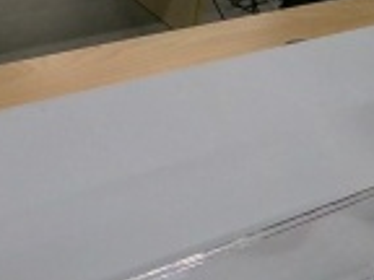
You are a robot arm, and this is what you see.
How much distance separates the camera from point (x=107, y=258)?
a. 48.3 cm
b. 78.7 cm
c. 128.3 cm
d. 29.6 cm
d
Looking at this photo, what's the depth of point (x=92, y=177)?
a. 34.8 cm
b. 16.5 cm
a
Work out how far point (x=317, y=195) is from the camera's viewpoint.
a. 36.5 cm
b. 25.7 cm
a
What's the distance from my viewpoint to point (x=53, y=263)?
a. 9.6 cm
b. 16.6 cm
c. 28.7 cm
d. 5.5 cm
c
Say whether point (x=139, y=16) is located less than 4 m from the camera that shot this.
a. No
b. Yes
b
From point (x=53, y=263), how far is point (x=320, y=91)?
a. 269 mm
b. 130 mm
a
